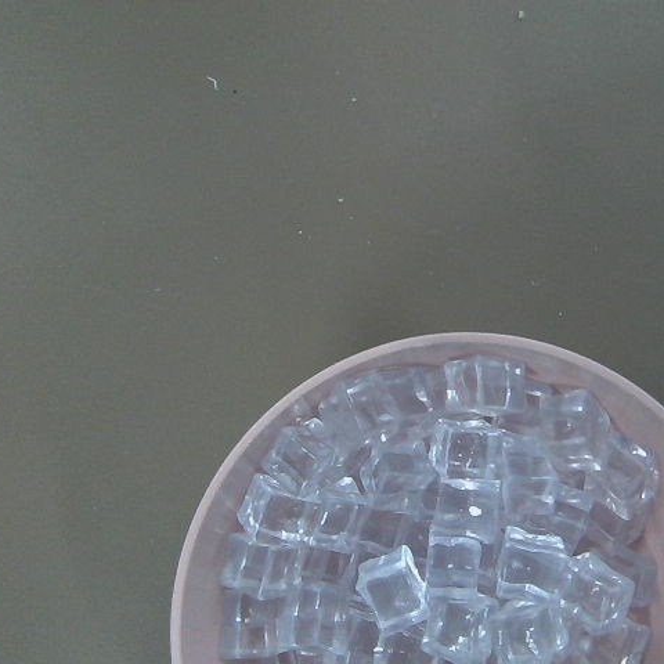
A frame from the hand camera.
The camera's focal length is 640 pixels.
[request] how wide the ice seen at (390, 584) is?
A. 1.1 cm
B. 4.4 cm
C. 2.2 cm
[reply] C
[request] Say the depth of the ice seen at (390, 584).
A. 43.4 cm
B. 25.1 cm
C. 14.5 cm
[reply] B
